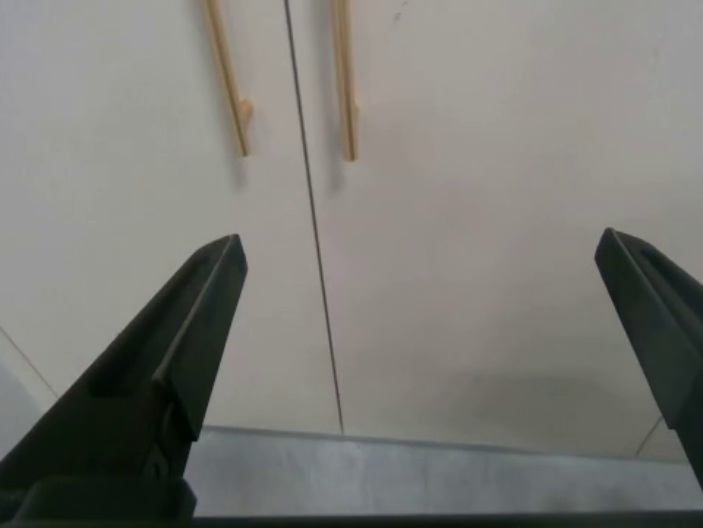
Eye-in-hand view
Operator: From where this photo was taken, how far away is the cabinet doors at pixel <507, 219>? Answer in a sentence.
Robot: It's 395 millimeters away.
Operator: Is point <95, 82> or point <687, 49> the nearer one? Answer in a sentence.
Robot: It looks like point <687, 49> is nearer.
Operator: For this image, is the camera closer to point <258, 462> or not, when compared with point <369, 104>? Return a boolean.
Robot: False
